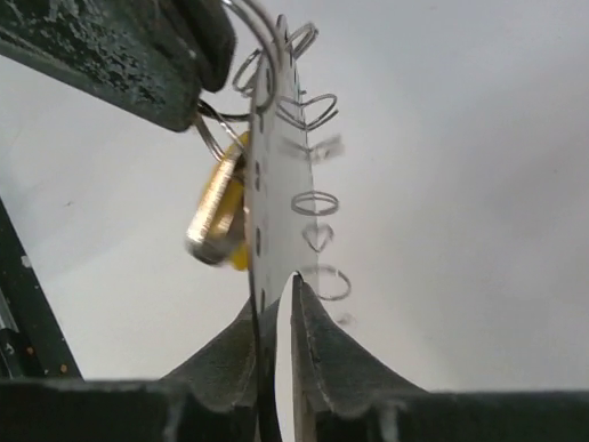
what's the real distance the surface at x=130, y=404 to the surface at x=0, y=147
In metres, please. Leave out the unit.
0.506
I'd like the distance from the camera to the surface at x=83, y=209. In metres, please. Leave out the unit.
0.424
Depth estimate for the surface at x=27, y=120, please. In metres, please. Leave out the unit.
0.470
What's the distance to the surface at x=468, y=151 from the camera position? In metres, please. Leave out the unit.
0.433
How far does the camera sit from the surface at x=29, y=0? In metres, please. Leave out the unit.
0.062
Quick one: depth of the surface at x=0, y=147? In metres, please. Leave out the unit.
0.456
How far does the camera sit from the surface at x=345, y=210? In metres, please. Leave out the unit.
0.414
